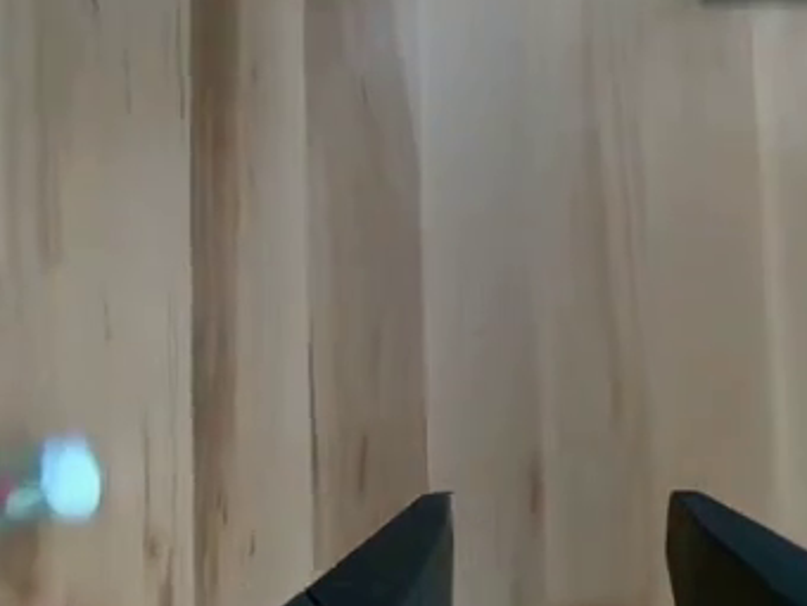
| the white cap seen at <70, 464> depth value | 10 inches |
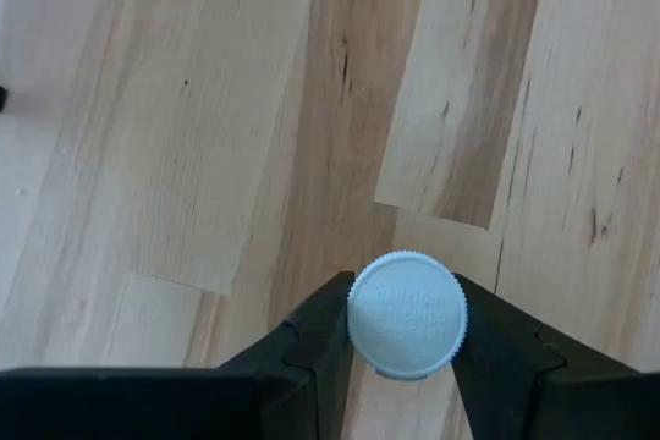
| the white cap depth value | 3 inches |
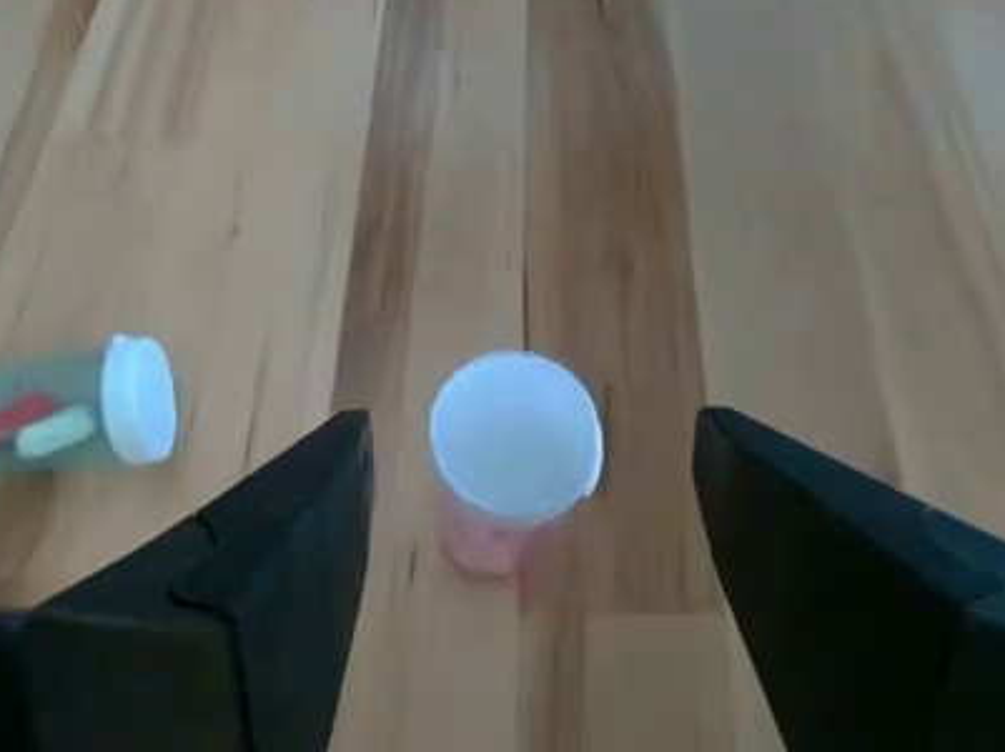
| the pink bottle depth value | 5 inches |
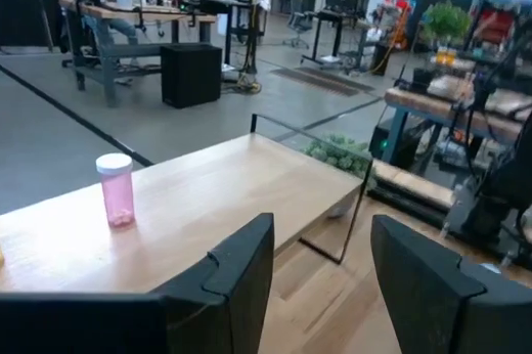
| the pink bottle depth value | 11 inches |
